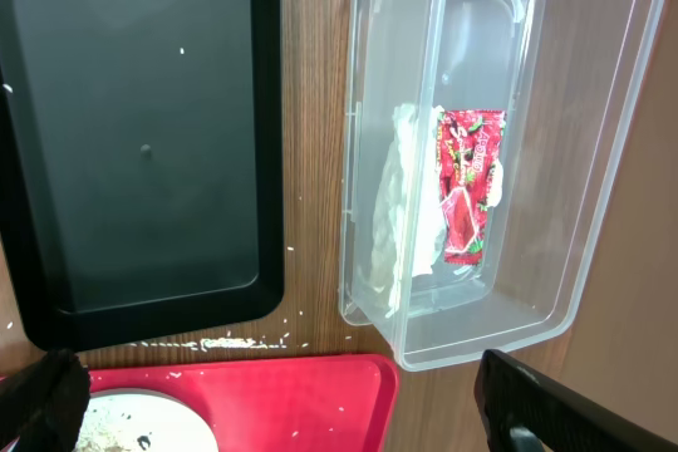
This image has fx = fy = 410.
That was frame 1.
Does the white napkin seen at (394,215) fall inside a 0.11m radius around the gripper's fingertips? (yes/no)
no

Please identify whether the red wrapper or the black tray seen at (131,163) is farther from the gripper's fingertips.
red wrapper

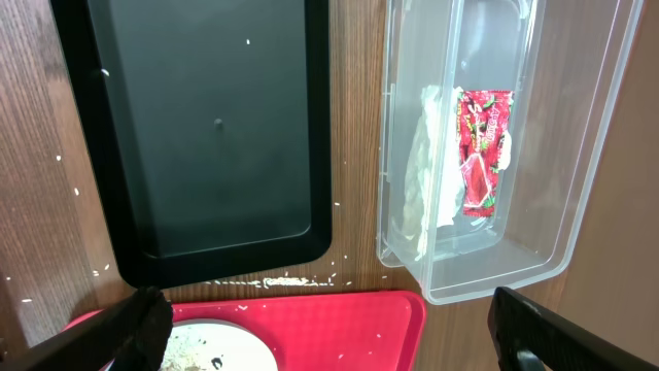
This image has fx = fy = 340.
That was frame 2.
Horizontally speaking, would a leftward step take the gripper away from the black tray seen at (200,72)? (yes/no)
no

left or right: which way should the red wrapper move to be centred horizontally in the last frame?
left

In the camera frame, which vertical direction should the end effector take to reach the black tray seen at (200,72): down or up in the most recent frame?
up

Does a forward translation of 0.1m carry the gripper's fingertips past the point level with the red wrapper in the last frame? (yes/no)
no

